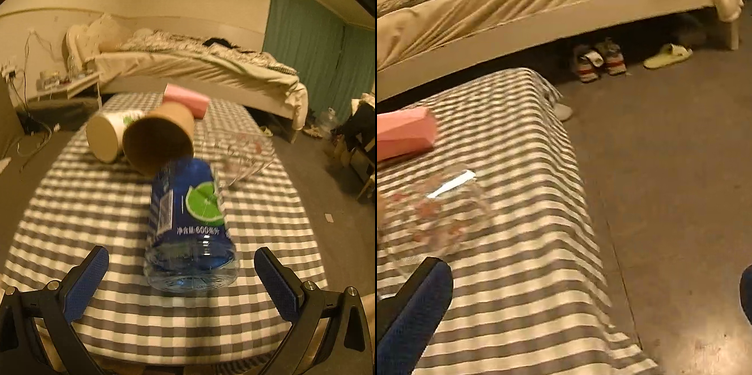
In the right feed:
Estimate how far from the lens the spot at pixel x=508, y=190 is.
Estimated at 13 inches.
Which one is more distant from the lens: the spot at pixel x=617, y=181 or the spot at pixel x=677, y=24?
The spot at pixel x=677, y=24, I'd say.
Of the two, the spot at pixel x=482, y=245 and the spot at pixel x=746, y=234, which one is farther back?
My answer is the spot at pixel x=746, y=234.
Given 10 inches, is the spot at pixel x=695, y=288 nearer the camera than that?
Nope.
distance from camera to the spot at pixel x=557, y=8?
Looks like 51 inches.
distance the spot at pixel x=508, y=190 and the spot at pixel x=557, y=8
Roughly 47 inches.
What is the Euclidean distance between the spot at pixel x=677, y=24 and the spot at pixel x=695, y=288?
I get 58 inches.
